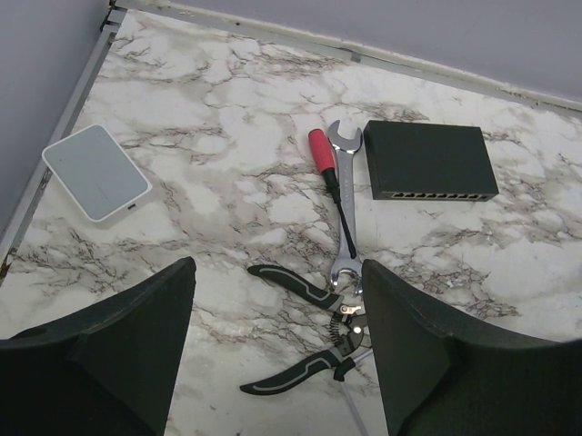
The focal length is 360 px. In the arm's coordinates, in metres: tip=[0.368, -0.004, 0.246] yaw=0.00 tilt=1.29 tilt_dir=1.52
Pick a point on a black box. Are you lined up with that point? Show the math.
Black box: at (419, 161)
Going straight down, the gripper lands at: (247, 331)
Offset right in the image ≈ 0.198 m
Offset up in the image ≈ 0.201 m
Image right, in the arm's axes = (cos(yaw), sin(yaw)) = (cos(0.00), sin(0.00)) = (1.000, 0.000)
Image up, in the arm's axes = (-sin(yaw), cos(yaw)) = (0.000, 1.000)
Move = offset right × image right + offset up × image up = 0.198 × (1.000, 0.000) + 0.201 × (0.000, 1.000) = (0.198, 0.201) m
Goal = tip + move = (0.368, -0.004) + (0.198, 0.201) = (0.566, 0.197) m
Length of the move = √(0.198² + 0.201²) = 0.282 m
Lined up (within 0.02 m)? 0.282 ≥ 0.02, so no
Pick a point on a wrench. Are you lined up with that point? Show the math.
Wrench: at (346, 147)
Going straight down, the gripper lands at: (247, 331)
Offset right in the image ≈ 0.113 m
Offset up in the image ≈ 0.223 m
Image right, in the arm's axes = (cos(yaw), sin(yaw)) = (cos(0.00), sin(0.00)) = (1.000, 0.000)
Image up, in the arm's axes = (-sin(yaw), cos(yaw)) = (0.000, 1.000)
Move = offset right × image right + offset up × image up = 0.113 × (1.000, 0.000) + 0.223 × (0.000, 1.000) = (0.113, 0.223) m
Goal = tip + move = (0.368, -0.004) + (0.113, 0.223) = (0.481, 0.219) m
Length of the move = √(0.113² + 0.223²) = 0.250 m
Lined up (within 0.02 m)? 0.250 ≥ 0.02, so no
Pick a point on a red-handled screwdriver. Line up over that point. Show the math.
Red-handled screwdriver: at (320, 145)
Going straight down, the gripper lands at: (247, 331)
Offset right in the image ≈ 0.076 m
Offset up in the image ≈ 0.216 m
Image right, in the arm's axes = (cos(yaw), sin(yaw)) = (cos(0.00), sin(0.00)) = (1.000, 0.000)
Image up, in the arm's axes = (-sin(yaw), cos(yaw)) = (0.000, 1.000)
Move = offset right × image right + offset up × image up = 0.076 × (1.000, 0.000) + 0.216 × (0.000, 1.000) = (0.076, 0.216) m
Goal = tip + move = (0.368, -0.004) + (0.076, 0.216) = (0.444, 0.212) m
Length of the move = √(0.076² + 0.216²) = 0.229 m
Lined up already (within 0.02 m)? 0.229 ≥ 0.02, so no
